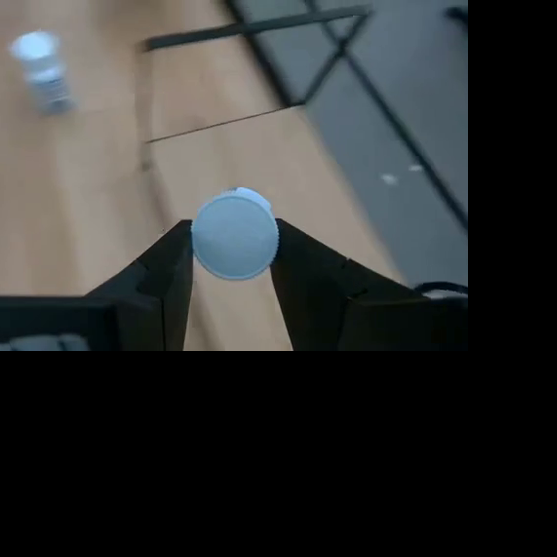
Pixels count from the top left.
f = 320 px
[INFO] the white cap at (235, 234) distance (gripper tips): 0.016 meters
